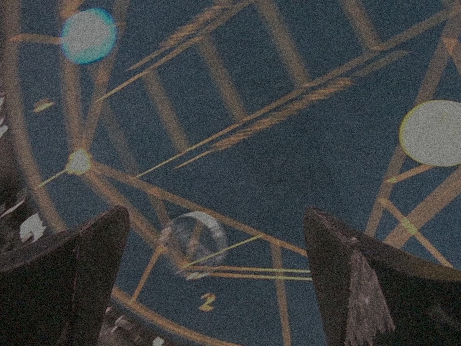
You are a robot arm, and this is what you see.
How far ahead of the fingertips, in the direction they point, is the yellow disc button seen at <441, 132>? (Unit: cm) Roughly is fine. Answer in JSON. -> {"result_cm": 10}
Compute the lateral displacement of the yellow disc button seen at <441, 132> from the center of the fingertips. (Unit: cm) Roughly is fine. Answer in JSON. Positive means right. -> {"right_cm": 17}
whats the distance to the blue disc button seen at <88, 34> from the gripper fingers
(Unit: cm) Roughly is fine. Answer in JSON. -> {"result_cm": 26}
